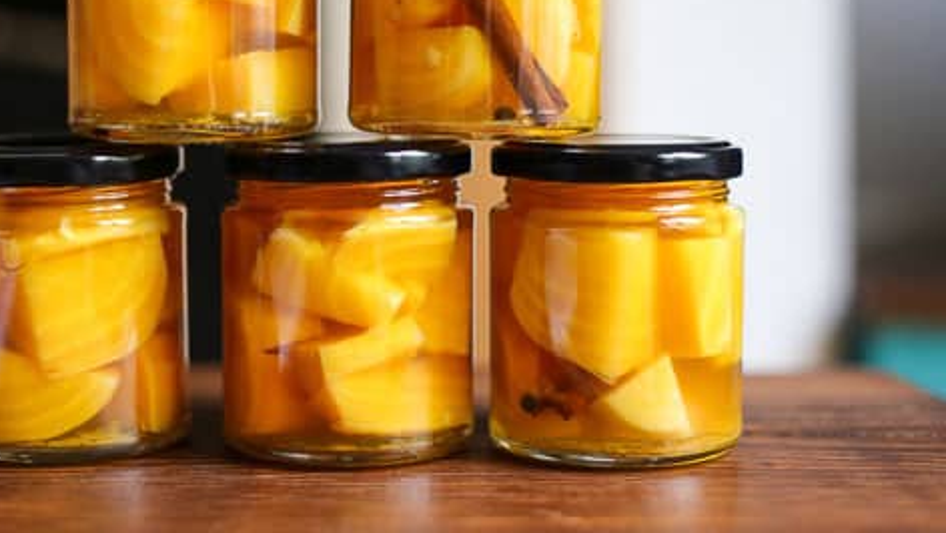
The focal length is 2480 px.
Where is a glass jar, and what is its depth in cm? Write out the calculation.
Location: (347, 301)
Edge pixels: (343, 465), (351, 137)
Apparent size = √((351 − 343)² + (465 − 137)²) = 328 px
Real size ≈ 8.7 cm
Distance = focal length × real size / apparent size = 2480 × 8.7 / 328 = 65.8 cm
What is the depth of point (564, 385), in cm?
65.7
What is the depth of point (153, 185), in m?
0.686
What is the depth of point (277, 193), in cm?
66.9
